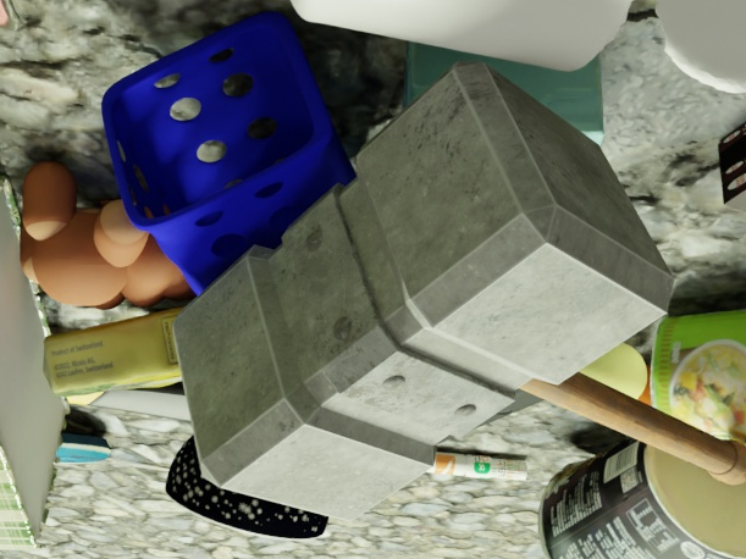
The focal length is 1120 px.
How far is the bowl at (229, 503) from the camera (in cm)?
80.6
